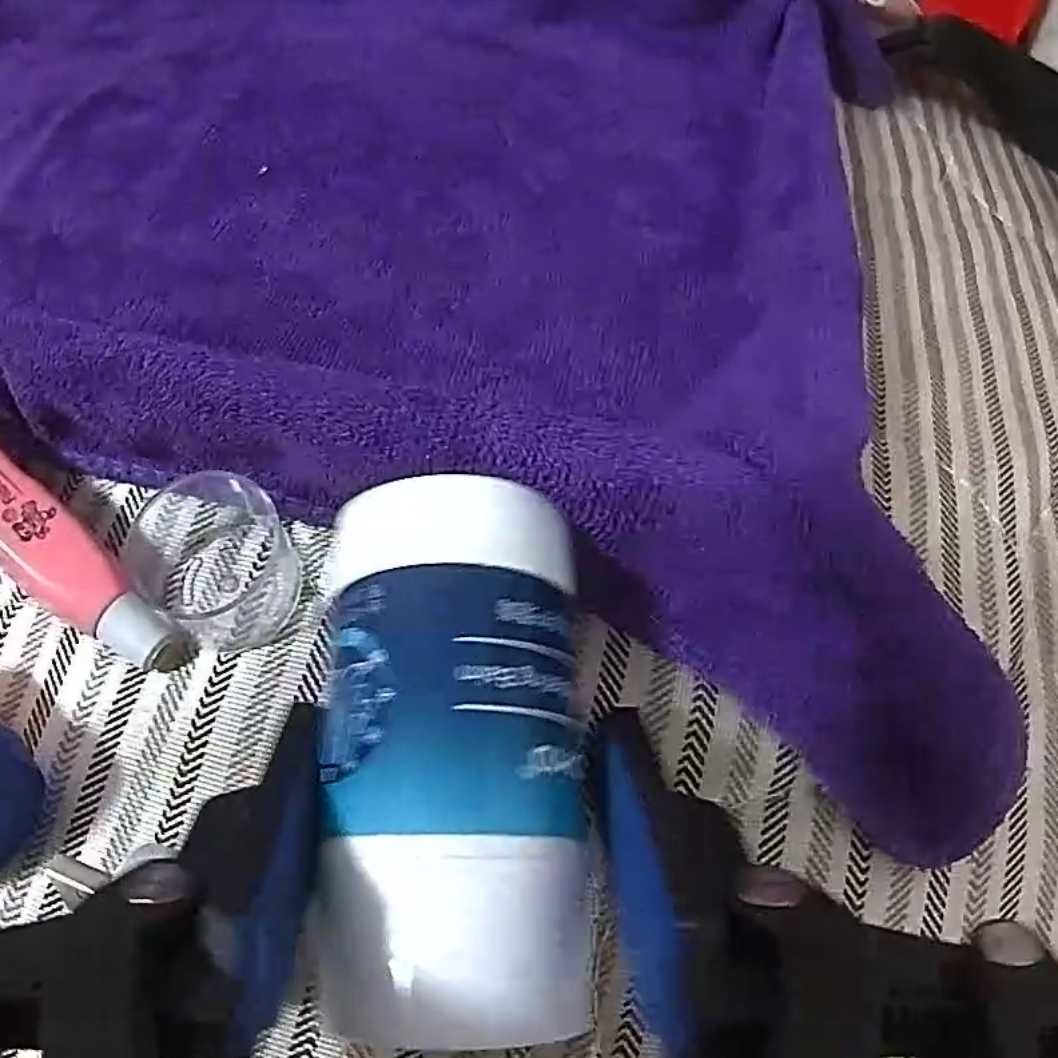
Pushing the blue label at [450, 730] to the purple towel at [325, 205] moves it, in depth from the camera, farther
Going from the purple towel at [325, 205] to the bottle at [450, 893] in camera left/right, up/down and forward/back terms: 1.3 inches to the right, 4.7 inches down and 4.0 inches back.
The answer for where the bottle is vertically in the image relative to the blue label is down.
